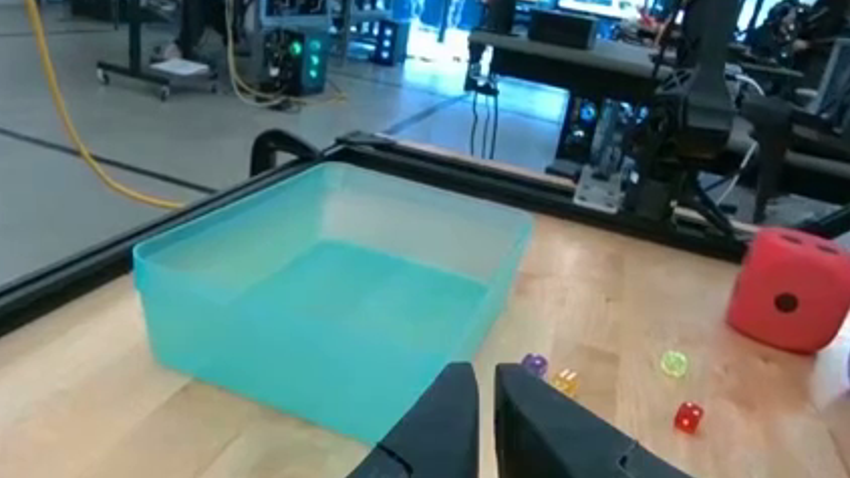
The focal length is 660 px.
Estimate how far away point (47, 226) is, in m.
2.46
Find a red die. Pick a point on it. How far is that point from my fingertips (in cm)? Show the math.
Where the fingertips would meet: at (484, 386), depth ≈ 11.0 cm
Red die: at (802, 275), depth ≈ 50.7 cm
Forward = object depth - fingertip depth = 50.7 - 11.0 = 39.7 cm
Right of the fingertips ≈ 28.6 cm
Down from the fingertips ≈ -1.6 cm
Total distance = sqrt(forward^2 + right^2 + down^2) = sqrt(39.7^2 + 28.6^2 + (-1.6)^2) = 49.0 cm
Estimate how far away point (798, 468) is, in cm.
38.7
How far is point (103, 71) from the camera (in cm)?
449.3
